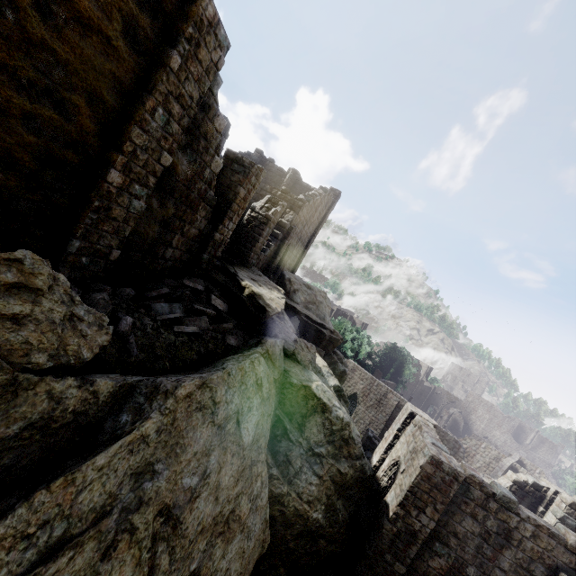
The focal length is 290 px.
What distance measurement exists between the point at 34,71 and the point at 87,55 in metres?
0.89

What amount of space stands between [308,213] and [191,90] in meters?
18.0

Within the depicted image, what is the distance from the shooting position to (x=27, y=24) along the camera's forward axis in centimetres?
398

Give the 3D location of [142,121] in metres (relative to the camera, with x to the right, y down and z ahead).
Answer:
(-2.99, -3.41, 5.92)

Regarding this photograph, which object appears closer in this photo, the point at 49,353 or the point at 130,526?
the point at 49,353

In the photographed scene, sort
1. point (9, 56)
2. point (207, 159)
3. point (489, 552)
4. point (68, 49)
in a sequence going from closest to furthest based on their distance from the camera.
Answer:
point (9, 56) < point (68, 49) < point (207, 159) < point (489, 552)

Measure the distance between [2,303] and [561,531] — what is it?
16581mm

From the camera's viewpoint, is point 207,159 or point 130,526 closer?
point 130,526

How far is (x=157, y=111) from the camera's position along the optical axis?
6.09 m

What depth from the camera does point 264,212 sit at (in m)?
16.4

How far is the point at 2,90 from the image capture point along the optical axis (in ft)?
13.4

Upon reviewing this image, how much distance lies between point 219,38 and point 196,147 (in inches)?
100

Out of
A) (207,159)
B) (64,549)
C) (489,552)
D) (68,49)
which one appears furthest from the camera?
(489,552)

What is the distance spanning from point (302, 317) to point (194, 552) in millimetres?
14945

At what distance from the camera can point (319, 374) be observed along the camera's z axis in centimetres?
1397

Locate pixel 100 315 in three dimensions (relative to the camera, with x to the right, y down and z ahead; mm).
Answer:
(-3136, 459, 4812)

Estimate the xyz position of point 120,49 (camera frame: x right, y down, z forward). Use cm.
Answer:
(-299, -426, 513)

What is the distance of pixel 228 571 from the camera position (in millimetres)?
6535

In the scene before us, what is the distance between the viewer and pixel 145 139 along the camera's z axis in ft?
20.3

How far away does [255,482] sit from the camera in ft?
25.3

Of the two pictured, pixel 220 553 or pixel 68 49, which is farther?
pixel 220 553

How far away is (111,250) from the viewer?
6965 mm

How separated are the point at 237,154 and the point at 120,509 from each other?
1091cm
